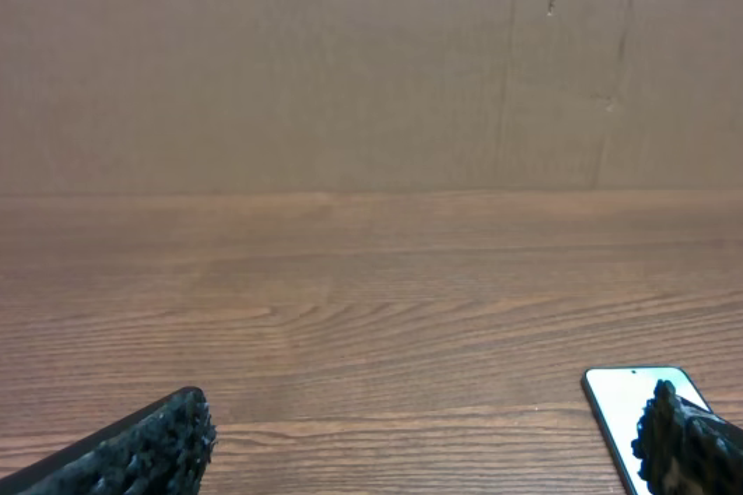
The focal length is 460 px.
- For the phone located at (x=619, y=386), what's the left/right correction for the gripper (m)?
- About 0.129 m to the right, I think.
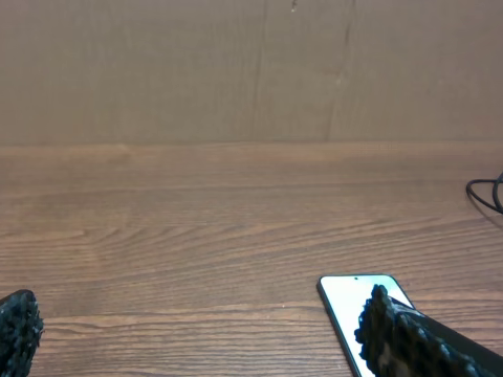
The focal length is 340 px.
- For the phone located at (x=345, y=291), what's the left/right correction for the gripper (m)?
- About 0.128 m to the right, I think.
